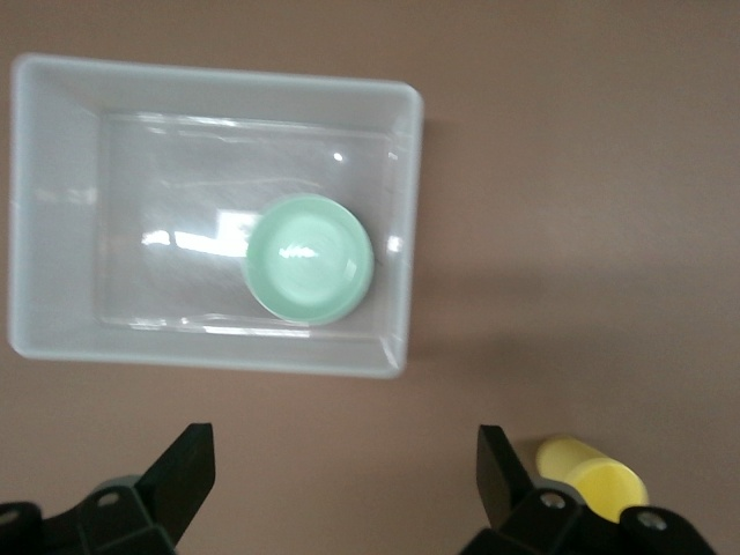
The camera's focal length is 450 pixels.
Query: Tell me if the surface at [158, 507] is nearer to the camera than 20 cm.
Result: Yes.
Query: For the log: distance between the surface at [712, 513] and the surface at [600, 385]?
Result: About 20.1 cm.
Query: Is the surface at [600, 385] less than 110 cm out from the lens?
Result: Yes.
